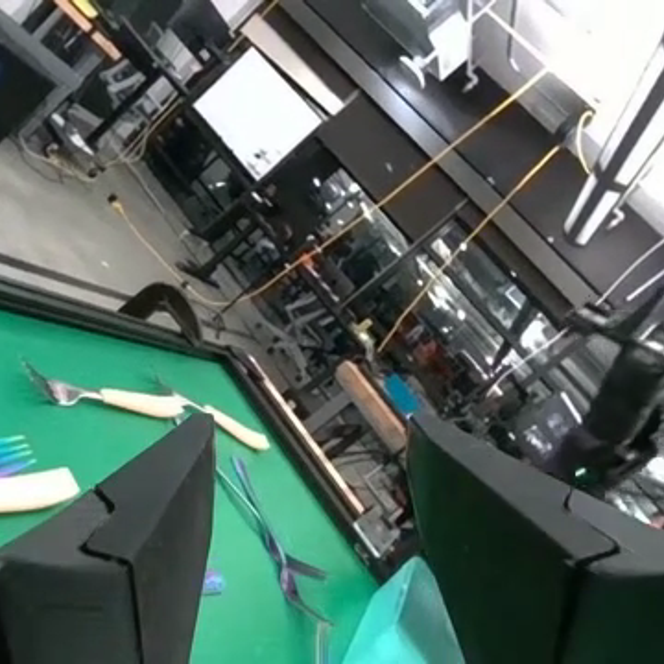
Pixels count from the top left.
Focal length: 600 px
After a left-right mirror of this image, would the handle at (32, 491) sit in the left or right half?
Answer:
right
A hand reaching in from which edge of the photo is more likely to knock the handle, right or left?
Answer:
left
